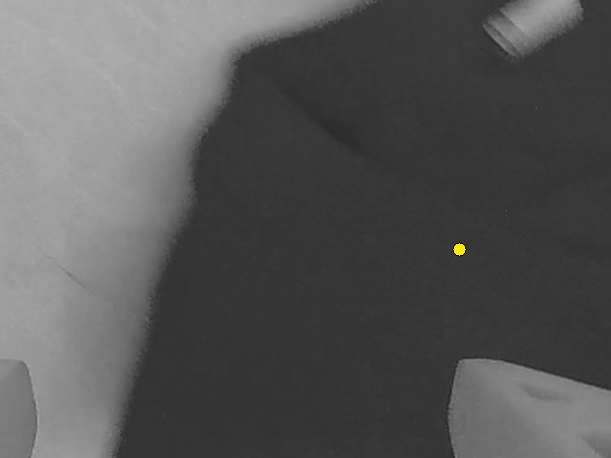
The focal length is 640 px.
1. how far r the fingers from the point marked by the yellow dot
9.7 centimetres
